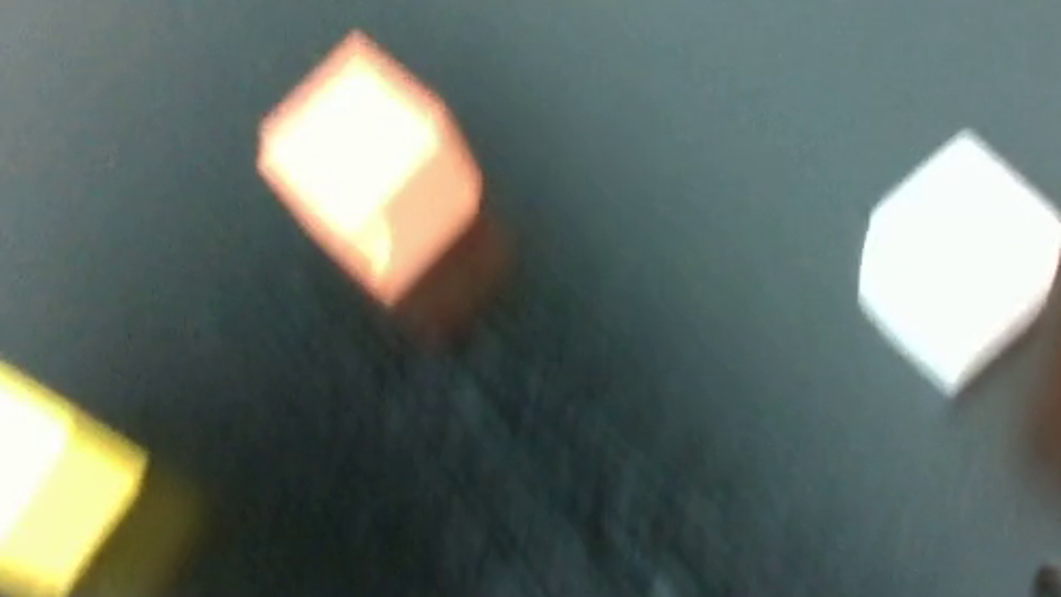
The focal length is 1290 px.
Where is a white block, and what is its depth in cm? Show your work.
Location: (963, 238)
Endpoints: (885, 332), (1030, 187)
Size in the image = sqrt((1030 - 885)^2 + (332 - 187)^2) = 205 px
Actual size ≈ 5.1 cm
Depth = focal length * actual size / size in the image = 1290 * 5.1 / 205 = 32.1 cm
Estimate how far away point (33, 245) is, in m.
0.36
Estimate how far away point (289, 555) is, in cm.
32.0
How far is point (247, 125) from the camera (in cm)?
37.1
